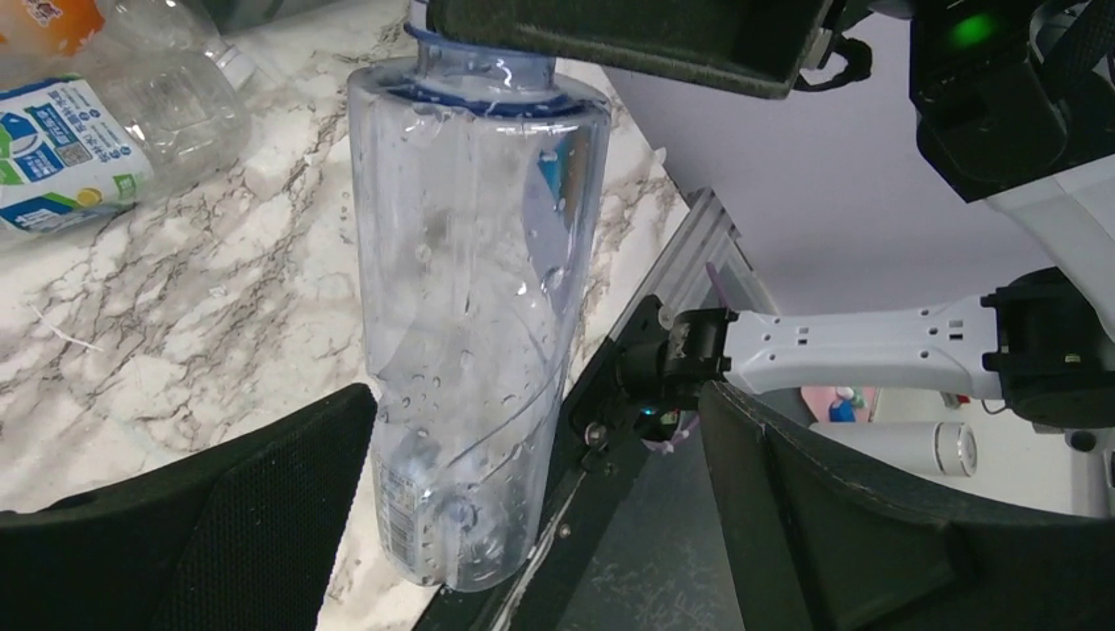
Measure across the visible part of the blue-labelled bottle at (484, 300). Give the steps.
Physical size ≈ 4.9 cm
Edges: (362, 285), (578, 313)
Apparent size = √((578 − 362)² + (313 − 285)²) = 218 px
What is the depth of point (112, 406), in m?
0.337
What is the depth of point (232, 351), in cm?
38.4
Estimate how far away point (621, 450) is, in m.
0.605
